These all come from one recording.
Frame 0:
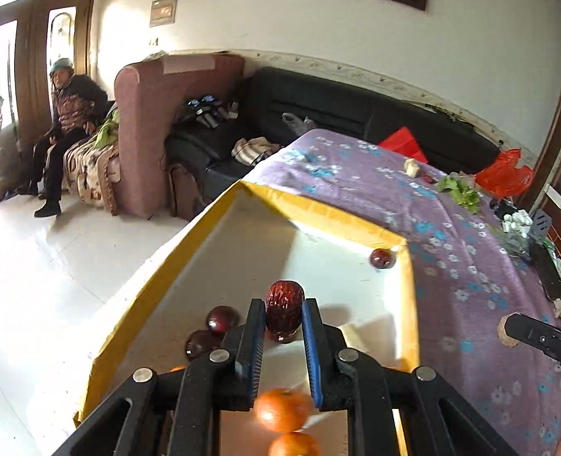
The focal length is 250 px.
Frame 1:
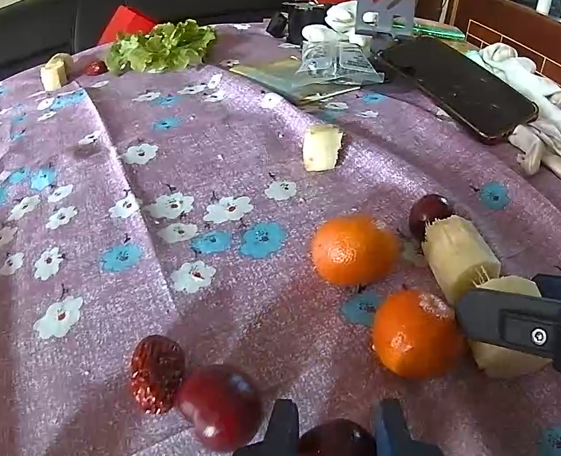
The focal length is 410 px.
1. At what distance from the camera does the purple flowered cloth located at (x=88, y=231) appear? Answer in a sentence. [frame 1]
The estimated depth of the purple flowered cloth located at (x=88, y=231) from the camera is 0.21 m.
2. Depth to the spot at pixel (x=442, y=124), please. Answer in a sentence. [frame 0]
The range from the camera to the spot at pixel (x=442, y=124) is 1.21 m.
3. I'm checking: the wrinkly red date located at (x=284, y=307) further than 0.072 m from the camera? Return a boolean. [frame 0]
true
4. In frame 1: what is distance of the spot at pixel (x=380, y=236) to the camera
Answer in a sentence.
The spot at pixel (x=380, y=236) lies at roughly 0.17 m from the camera.
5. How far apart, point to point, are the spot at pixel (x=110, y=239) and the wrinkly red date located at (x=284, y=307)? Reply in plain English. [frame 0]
Straight-line distance, the spot at pixel (x=110, y=239) to the wrinkly red date located at (x=284, y=307): 1.46 m.
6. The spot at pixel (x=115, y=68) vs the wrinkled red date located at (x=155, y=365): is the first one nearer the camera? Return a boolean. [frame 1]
false
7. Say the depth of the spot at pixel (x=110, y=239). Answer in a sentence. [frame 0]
From where the picture was taken, the spot at pixel (x=110, y=239) is about 1.21 m away.
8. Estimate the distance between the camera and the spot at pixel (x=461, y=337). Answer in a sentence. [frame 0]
Looking through the camera, the spot at pixel (x=461, y=337) is about 0.23 m away.
